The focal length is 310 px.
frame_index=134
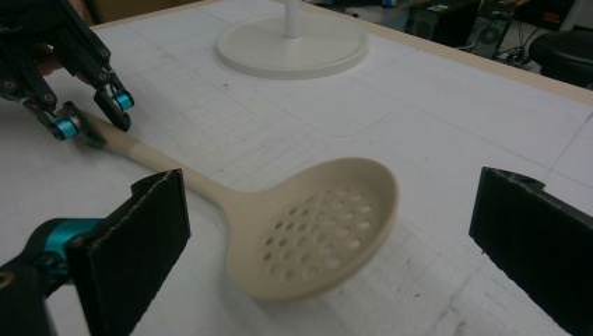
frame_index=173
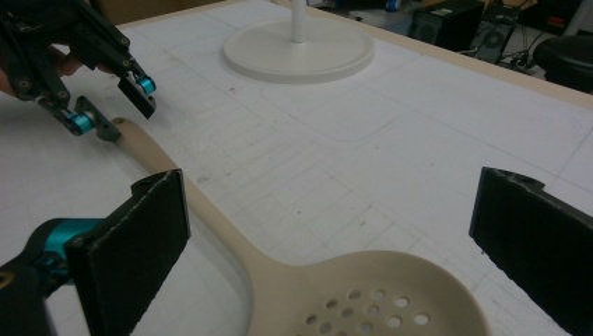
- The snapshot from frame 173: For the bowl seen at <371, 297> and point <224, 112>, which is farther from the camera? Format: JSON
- {"answer": "point <224, 112>"}
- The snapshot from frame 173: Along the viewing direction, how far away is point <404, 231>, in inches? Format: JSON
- {"answer_in": 8.0}
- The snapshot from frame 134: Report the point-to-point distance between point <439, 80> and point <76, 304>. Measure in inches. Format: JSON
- {"answer_in": 15.0}
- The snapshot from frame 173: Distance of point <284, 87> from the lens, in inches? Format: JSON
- {"answer_in": 13.8}
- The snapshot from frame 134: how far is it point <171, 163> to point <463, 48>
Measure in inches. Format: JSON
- {"answer_in": 64.0}
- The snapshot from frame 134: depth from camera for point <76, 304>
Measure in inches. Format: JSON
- {"answer_in": 6.6}
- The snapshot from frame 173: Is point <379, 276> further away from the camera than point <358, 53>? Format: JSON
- {"answer": false}
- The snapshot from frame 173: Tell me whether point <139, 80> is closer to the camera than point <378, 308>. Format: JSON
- {"answer": false}
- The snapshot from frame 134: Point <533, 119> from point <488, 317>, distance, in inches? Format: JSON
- {"answer_in": 8.6}
